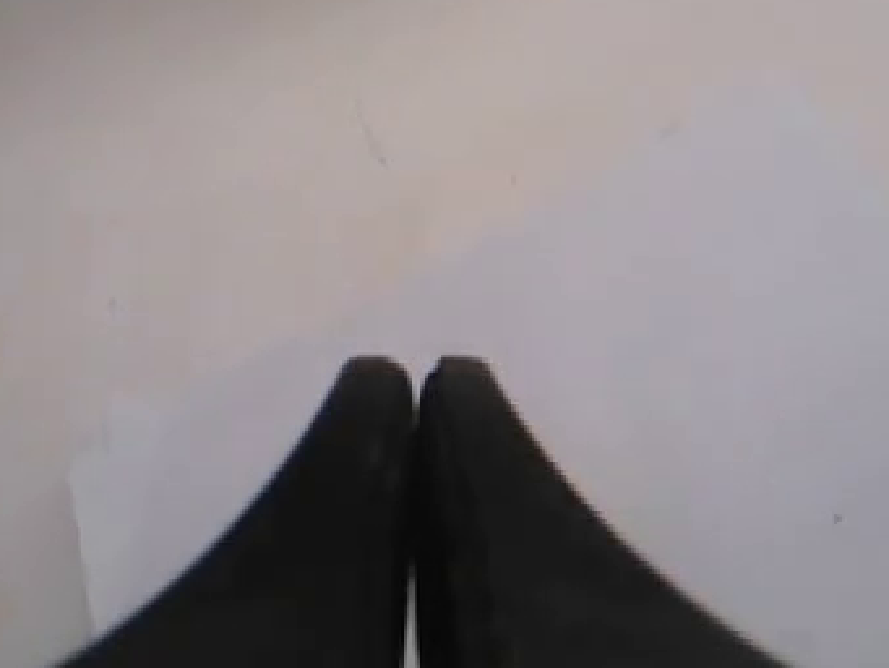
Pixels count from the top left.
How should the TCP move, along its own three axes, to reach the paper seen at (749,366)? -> Right: 3.4 inches, down: 3.3 inches, forward: 6.9 inches.
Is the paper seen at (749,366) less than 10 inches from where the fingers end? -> Yes.
